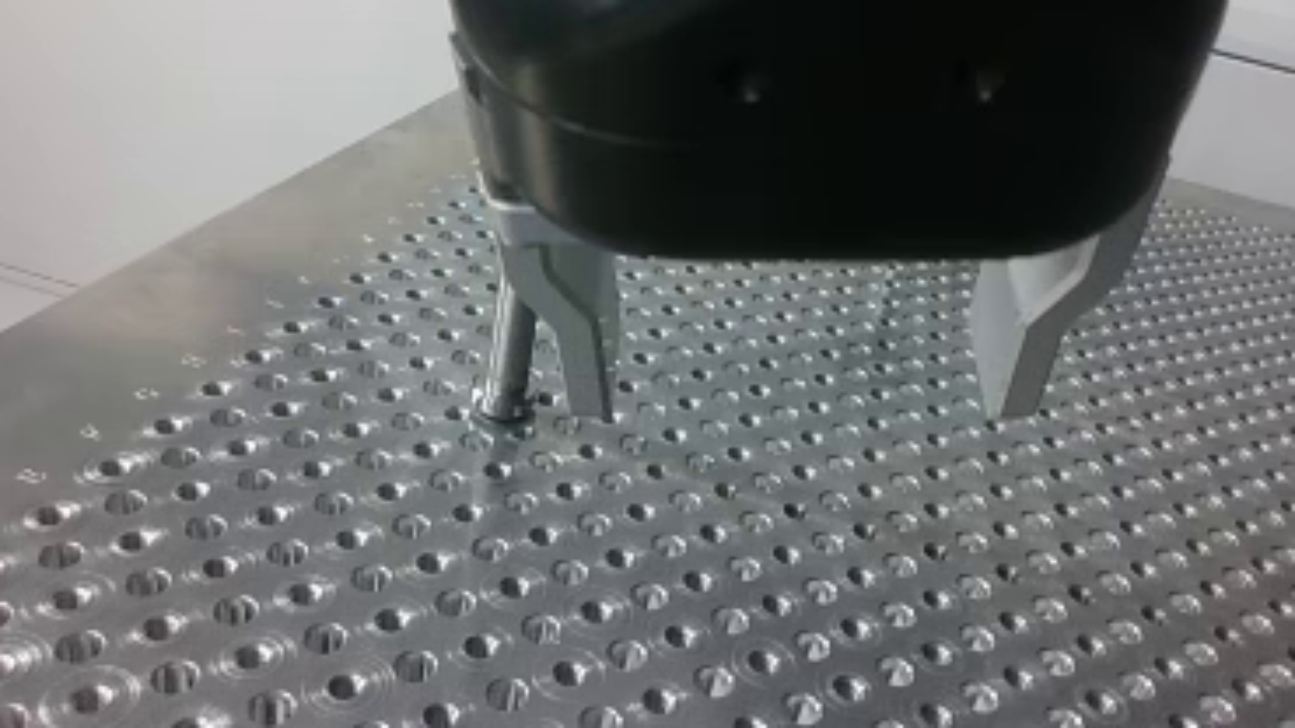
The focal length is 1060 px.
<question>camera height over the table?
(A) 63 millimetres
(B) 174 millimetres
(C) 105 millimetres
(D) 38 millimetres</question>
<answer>B</answer>
